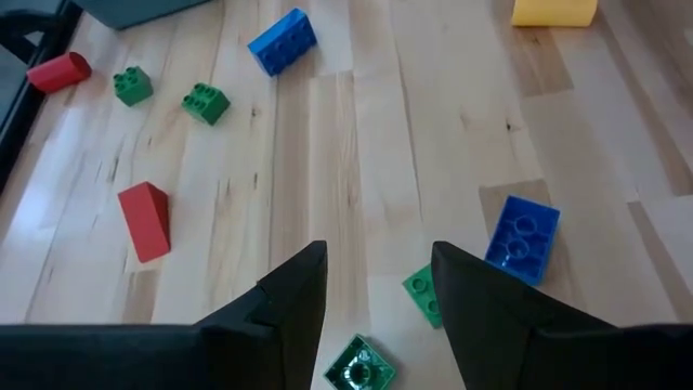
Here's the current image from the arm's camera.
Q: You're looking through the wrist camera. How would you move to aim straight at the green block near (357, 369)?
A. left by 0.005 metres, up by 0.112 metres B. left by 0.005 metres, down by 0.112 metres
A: B. left by 0.005 metres, down by 0.112 metres
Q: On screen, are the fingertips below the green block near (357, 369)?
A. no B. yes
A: A. no
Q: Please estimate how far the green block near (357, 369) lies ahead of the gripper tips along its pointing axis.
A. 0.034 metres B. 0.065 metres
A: B. 0.065 metres
